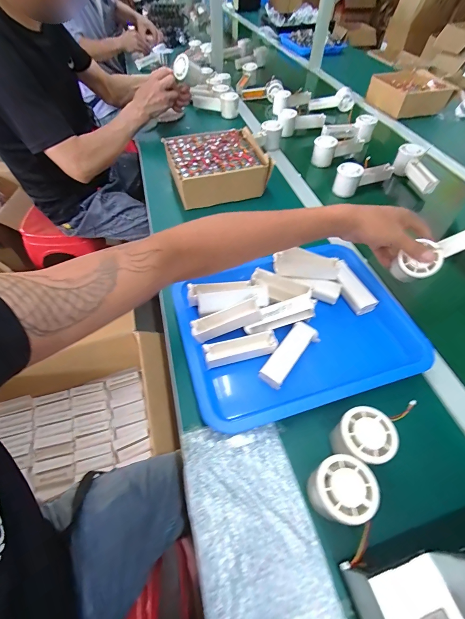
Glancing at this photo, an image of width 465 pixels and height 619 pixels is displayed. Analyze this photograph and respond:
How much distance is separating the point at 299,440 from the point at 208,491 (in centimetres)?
12.4

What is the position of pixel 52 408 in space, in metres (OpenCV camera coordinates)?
(-0.577, 0.318, 0.907)

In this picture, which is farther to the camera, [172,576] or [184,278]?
[172,576]

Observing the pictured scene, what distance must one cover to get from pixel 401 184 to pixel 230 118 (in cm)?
60.7

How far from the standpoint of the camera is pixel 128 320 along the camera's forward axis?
0.783m

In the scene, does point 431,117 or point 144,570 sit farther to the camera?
point 431,117

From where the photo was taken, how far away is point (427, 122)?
1019mm

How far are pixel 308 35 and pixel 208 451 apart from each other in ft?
7.309

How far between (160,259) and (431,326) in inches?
39.66

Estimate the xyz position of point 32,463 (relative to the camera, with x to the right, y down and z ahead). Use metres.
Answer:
(-0.574, 0.442, 0.812)

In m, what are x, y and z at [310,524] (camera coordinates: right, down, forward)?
(0.083, 0.229, 0.302)

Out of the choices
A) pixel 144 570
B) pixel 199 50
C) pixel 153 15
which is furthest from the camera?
pixel 153 15

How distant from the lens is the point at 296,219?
0.367 m

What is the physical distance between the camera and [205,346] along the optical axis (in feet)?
1.270

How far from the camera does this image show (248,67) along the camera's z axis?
3.864 feet

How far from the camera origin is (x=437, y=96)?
988 mm

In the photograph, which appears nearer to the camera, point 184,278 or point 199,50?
point 184,278

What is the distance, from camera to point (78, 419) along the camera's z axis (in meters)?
0.882

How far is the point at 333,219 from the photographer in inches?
14.66

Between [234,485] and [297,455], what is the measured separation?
0.272 ft

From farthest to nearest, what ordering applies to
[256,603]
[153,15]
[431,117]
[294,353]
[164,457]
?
[153,15] > [431,117] > [164,457] > [294,353] > [256,603]

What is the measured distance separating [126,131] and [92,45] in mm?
925

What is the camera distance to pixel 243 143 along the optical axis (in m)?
0.681
